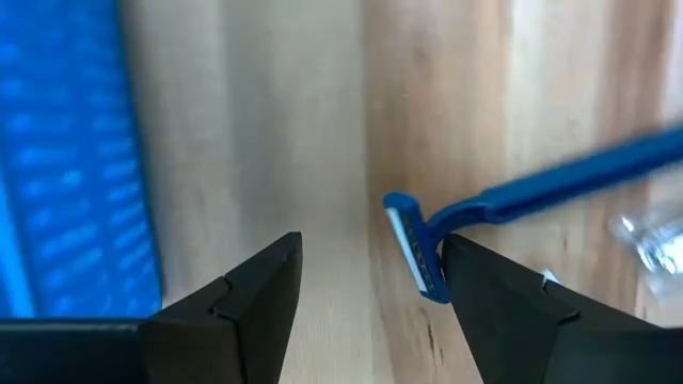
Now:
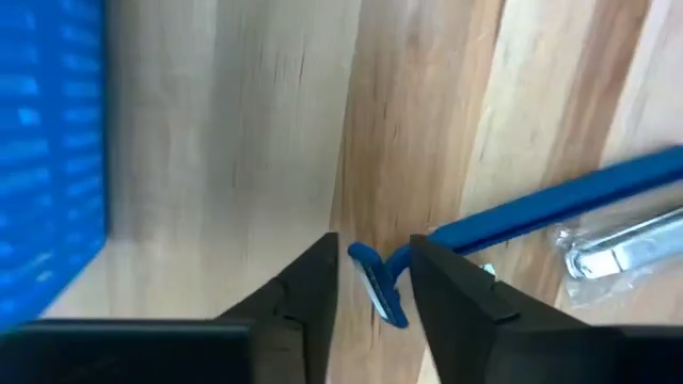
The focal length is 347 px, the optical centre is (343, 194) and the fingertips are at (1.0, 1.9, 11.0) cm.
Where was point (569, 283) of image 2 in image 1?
[648, 278]
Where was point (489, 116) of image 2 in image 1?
[515, 114]
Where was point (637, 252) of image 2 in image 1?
out of view
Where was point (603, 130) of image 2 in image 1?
[653, 103]
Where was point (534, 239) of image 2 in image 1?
[595, 231]
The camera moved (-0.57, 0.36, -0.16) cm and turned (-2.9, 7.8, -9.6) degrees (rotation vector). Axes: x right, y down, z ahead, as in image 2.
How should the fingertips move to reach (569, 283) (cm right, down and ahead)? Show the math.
Same point in image 1: (648, 278)
Lens distortion: small
Without the rotation = (648, 278) rotated by (2.9, -7.8, 9.6) degrees = (556, 293)
Disparity in x = 556 − 569 = -13 px
Pixels from centre = 556 − 343 = 213 px
Depth = (focal length × move right − pixels from centre × move ahead) / disparity = (347 × (-0.57) − 213 × (-0.16)) / (-13) = (-197.79 − (-34.08)) / (-13) = -163.71 / (-13) = 12.6 cm
Right of the camera = (x − centre x) × depth / focal length = (569 − 343) × 12.6 / 347 = 8.2 cm
Down from the camera = (y − centre y) × depth / focal length = (283 − 194) × 12.6 / 347 = 3.2 cm
Offset = (right, down, depth) − fingertips = (8.2, 3.2, 12.6) − (1.0, 1.9, 11.0) = (7.2, 1.3, 1.6) cm
Would the fingertips close on that exact spot? no
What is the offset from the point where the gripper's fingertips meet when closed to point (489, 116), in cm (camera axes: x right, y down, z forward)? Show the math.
Same point in image 1: (515, 114)
Lens distortion: small
Without the rotation = (515, 114) rotated by (2.9, -7.8, 9.6) degrees = (473, 125)
Disparity in x = 473 − 489 = -16 px
Pixels from centre = 473 − 343 = 130 px
Depth = (focal length × move right − pixels from centre × move ahead) / disparity = (347 × (-0.57) − 130 × (-0.16)) / (-16) = (-197.79 − (-20.8)) / (-16) = -176.99 / (-16) = 11.1 cm
Right of the camera = (x − centre x) × depth / focal length = (489 − 343) × 11.1 / 347 = 4.7 cm
Down from the camera = (y − centre y) × depth / focal length = (116 − 194) × 11.1 / 347 = -2.5 cm
Offset = (right, down, depth) − fingertips = (4.7, -2.5, 11.1) − (1.0, 1.9, 11.0) = (3.7, -4.4, 0.1) cm
Would the fingertips close on that exact spot? no
